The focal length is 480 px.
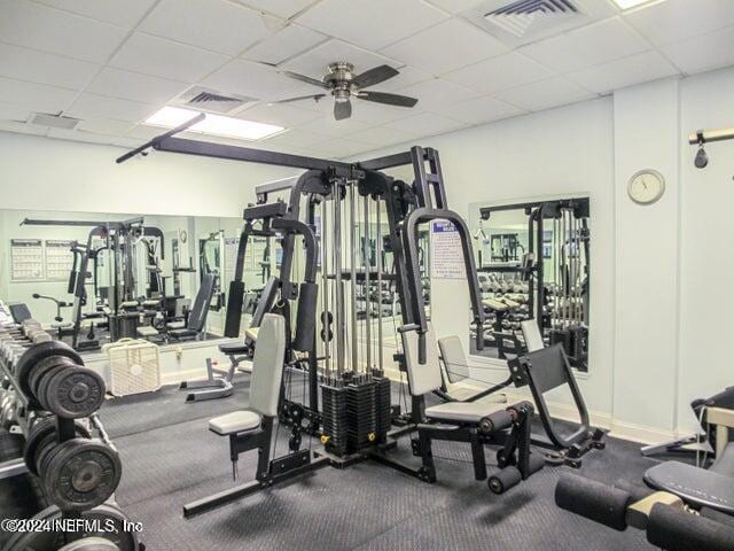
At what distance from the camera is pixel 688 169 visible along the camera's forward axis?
3365mm

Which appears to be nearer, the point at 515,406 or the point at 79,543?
the point at 79,543

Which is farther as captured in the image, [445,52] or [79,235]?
[79,235]

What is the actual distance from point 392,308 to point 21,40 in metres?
3.91

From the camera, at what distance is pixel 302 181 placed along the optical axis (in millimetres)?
3256

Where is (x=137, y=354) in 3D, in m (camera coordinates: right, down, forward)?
(-2.40, 0.82, 4.96)

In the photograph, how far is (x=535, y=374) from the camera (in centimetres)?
320

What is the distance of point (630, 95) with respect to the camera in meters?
3.53

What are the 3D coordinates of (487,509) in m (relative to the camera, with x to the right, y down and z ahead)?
(0.67, 1.29, 2.62)

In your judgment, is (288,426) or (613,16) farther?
(288,426)

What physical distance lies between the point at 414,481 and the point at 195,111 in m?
3.33

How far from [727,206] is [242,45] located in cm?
332

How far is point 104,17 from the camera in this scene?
2.38 meters

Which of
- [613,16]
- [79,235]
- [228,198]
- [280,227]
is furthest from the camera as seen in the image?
[228,198]

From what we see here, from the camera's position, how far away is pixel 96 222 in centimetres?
504

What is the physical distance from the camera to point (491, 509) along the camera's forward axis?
2623 mm

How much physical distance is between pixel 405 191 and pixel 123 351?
3.44 meters

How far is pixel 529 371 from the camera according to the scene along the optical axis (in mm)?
3105

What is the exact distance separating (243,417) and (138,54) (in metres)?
2.23

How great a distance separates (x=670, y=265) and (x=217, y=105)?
3.63 metres

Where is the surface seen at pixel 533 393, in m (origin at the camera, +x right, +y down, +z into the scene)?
(1.09, 0.77, 3.11)

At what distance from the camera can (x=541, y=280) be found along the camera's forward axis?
418 centimetres

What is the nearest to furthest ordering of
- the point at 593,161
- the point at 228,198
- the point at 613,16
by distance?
the point at 613,16 → the point at 593,161 → the point at 228,198
